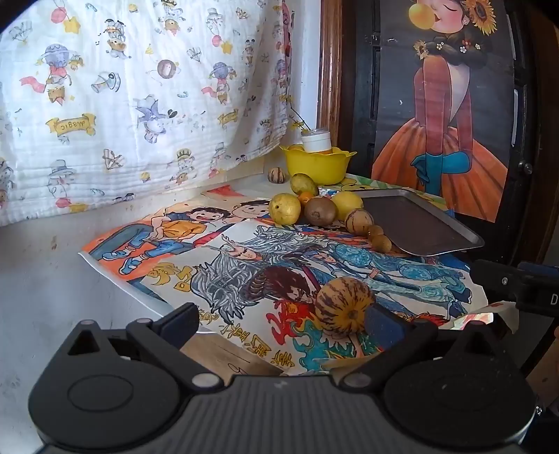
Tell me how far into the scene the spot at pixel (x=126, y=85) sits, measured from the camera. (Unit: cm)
26.3 centimeters
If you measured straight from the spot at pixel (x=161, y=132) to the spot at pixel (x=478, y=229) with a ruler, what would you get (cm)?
116.4 centimeters
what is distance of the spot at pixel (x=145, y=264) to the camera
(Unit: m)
0.289 meters
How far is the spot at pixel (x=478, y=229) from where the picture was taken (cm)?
87.3 centimeters
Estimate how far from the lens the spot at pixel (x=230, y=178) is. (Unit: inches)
23.2 inches
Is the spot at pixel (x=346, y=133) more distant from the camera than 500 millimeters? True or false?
true
